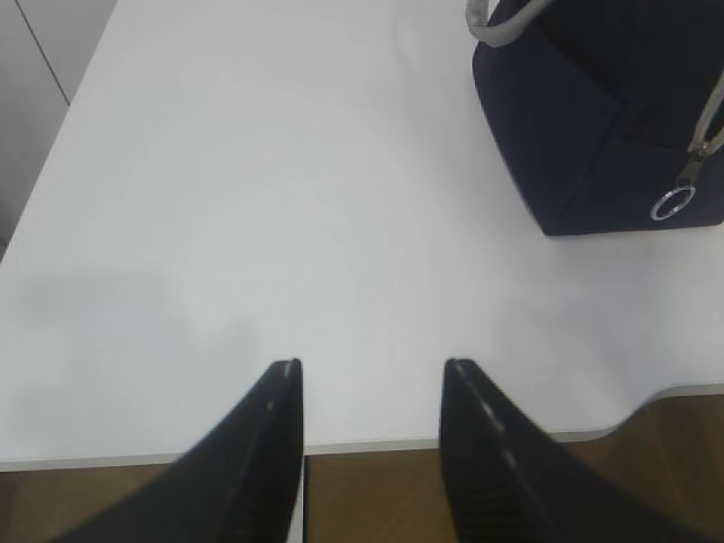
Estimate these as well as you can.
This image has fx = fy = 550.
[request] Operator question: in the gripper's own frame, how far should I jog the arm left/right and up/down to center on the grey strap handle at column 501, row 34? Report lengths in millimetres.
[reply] Go 90 mm right and 75 mm up.
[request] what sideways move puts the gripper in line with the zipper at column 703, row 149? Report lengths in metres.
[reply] Maybe 0.195 m right.
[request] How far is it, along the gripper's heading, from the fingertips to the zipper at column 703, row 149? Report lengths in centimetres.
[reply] 22.8 cm from the fingertips.
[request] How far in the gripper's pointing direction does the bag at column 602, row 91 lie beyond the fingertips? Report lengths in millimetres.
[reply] 235 mm or so.
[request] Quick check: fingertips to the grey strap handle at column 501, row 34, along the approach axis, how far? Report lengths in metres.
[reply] 0.306 m forward.
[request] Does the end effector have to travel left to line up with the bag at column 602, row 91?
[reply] no
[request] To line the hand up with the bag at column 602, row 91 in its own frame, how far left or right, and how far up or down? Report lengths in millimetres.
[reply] The gripper should go 134 mm right and 44 mm up.
